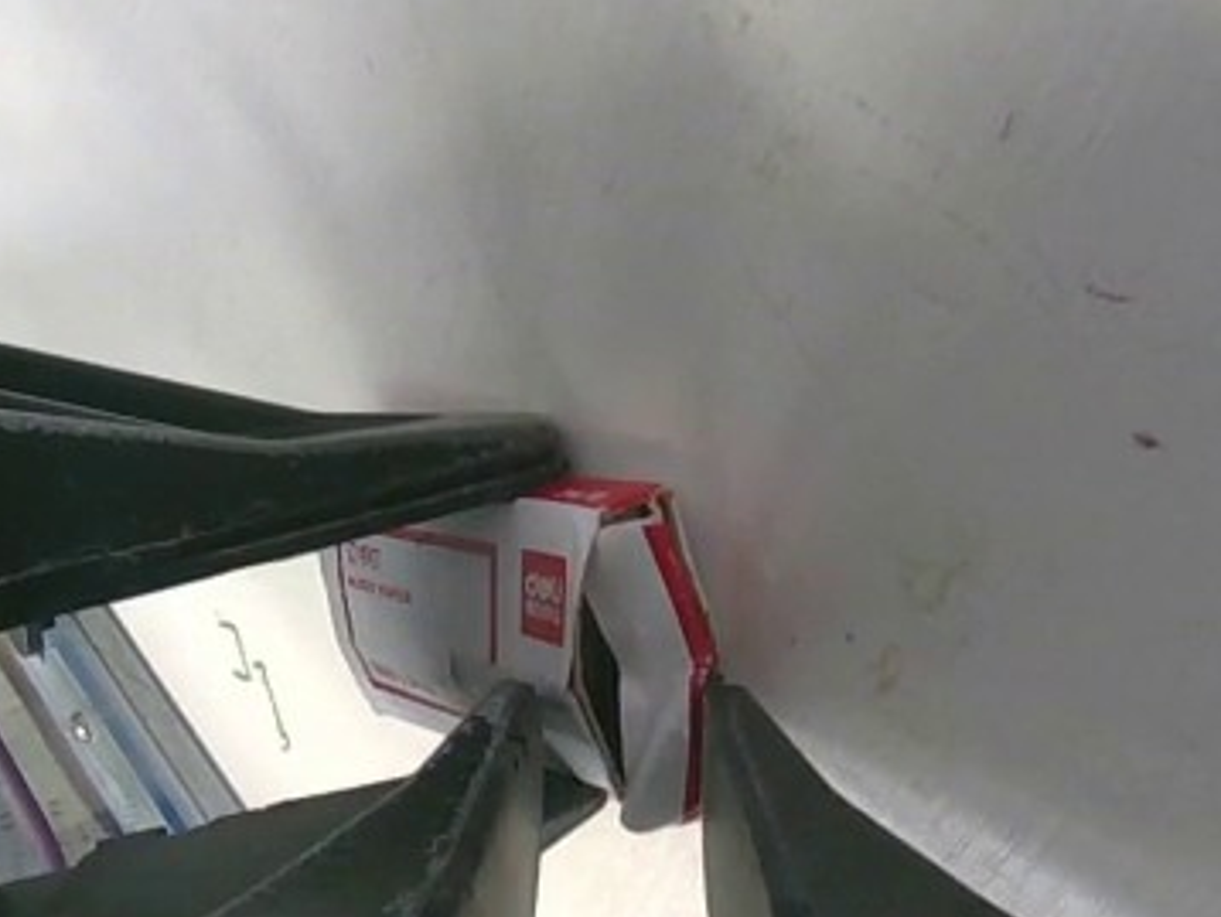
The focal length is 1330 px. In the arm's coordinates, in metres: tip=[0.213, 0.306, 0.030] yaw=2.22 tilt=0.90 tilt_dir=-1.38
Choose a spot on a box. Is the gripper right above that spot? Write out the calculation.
Box: at (451, 615)
Going straight down, the gripper lands at: (646, 691)
Error right in the picture: about -0.028 m
Error up in the picture: about 0.000 m
Picture right, in the arm's axes = (cos(yaw), sin(yaw)) = (cos(2.22), sin(2.22)) = (-0.605, 0.797)
Picture up, in the arm's axes = (-sin(yaw), cos(yaw)) = (-0.797, -0.605)
Move = error right * picture right + error up * picture up = -0.028 * (-0.605, 0.797) + 0.000 * (-0.797, -0.605) = (0.017, -0.022) m
New position = tip + move = (0.213, 0.306) + (0.017, -0.022) = (0.230, 0.284) m
Length of the move = sqrt(0.017^2 + (-0.022)^2) = 0.028 m
Lined up (within 0.02 m)? 0.028 >= 0.02, so no
